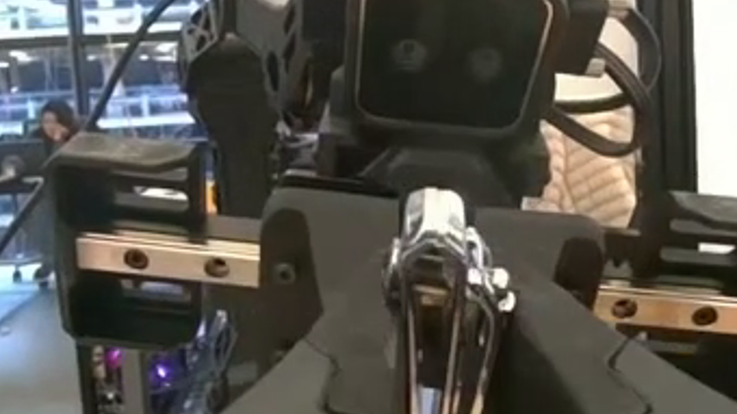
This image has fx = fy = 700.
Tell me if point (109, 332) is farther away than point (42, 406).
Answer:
no
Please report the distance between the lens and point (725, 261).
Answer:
Depth: 6.9 inches.
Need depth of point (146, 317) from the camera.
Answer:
7.6 inches from the camera.
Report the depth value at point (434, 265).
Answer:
Roughly 3.6 inches from the viewpoint.
